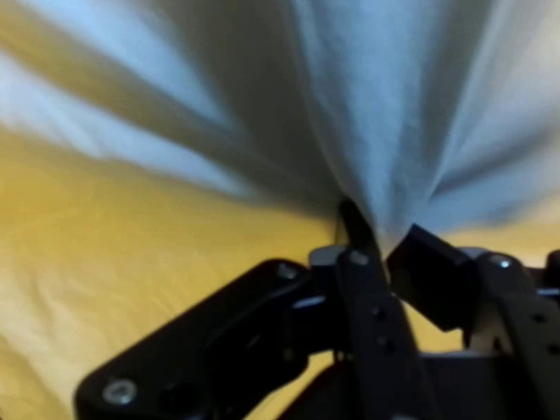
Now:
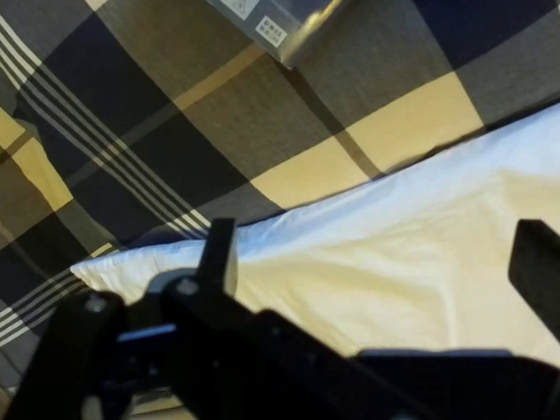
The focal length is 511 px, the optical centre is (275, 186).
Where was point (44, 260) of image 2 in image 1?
out of view
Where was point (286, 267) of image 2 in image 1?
hidden
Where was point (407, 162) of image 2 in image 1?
hidden
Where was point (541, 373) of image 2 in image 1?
on the gripper
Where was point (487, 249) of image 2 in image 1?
hidden
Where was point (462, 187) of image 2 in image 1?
hidden
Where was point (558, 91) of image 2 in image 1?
hidden
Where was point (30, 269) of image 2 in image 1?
out of view
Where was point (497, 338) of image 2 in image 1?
out of view
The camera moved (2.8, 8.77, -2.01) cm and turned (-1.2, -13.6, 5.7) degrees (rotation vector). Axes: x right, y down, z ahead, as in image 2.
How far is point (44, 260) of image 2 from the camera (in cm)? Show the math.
Match in image 1: out of view, so can't triangulate
Depth by eye ≈ 60.2 cm
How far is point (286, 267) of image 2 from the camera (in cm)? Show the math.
Match in image 1: hidden, so can't triangulate
Depth by eye ≈ 38.4 cm
